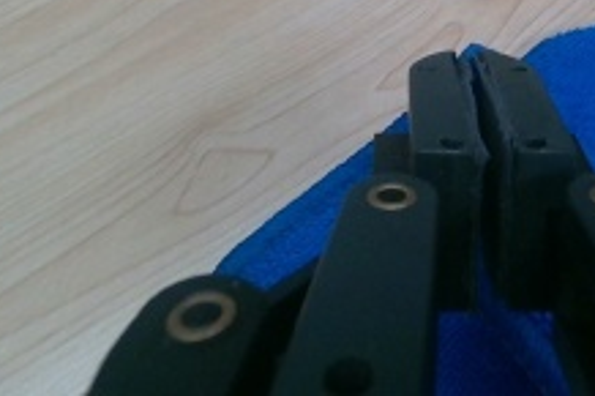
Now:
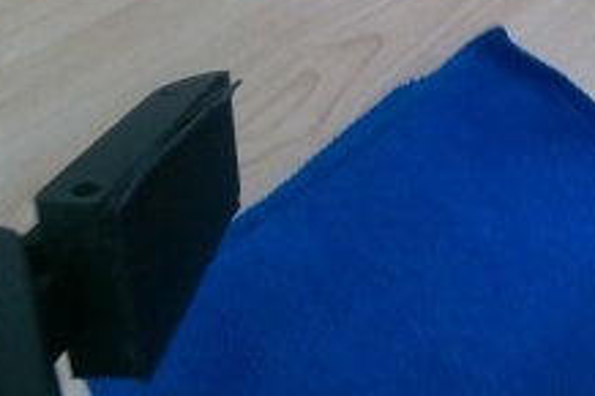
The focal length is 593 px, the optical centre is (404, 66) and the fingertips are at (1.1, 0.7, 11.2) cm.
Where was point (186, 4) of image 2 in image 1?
out of view
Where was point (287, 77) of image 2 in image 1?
[434, 28]
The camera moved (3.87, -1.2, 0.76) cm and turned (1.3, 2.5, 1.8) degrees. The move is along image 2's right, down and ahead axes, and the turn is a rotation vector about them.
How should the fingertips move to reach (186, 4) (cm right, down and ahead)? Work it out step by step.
Match in image 1: out of view, so can't triangulate
Depth by eye: about 20.2 cm
Right of the camera = (x - centre x) * depth / focal length = (186 - 404) * 20.2 / 593 = -7.4 cm
Down from the camera = (y - centre y) * depth / focal length = (4 - 66) * 20.2 / 593 = -2.1 cm
Offset = (right, down, depth) - fingertips = (-7.4, -2.1, 20.2) - (1.1, 0.7, 11.2) = (-8.5, -2.8, 9.0) cm
Would closing now pinch that exact spot? no
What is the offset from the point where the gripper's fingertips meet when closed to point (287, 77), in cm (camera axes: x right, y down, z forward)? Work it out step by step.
Match in image 1: (434, 28)
Lens distortion: small
With the camera's turn undone = (434, 28) rotated by (-1.3, -2.5, -1.8) degrees = (407, 41)
Disparity in x = 407 - 287 = 120 px
Pixels from centre = 407 - 404 = 3 px
Depth = (focal length * move right - pixels from centre * move ahead) / disparity = (593 * 3.87 - 3 * 0.76) / 120 = (2294.91 - 2.28) / 120 = 2292.63 / 120 = 19.1 cm
Right of the camera = (x - centre x) * depth / focal length = (287 - 404) * 19.1 / 593 = -3.8 cm
Down from the camera = (y - centre y) * depth / focal length = (77 - 66) * 19.1 / 593 = 0.4 cm
Offset = (right, down, depth) - fingertips = (-3.8, 0.4, 19.1) - (1.1, 0.7, 11.2) = (-4.9, -0.3, 7.9) cm
Would closing now pinch that exact spot? no
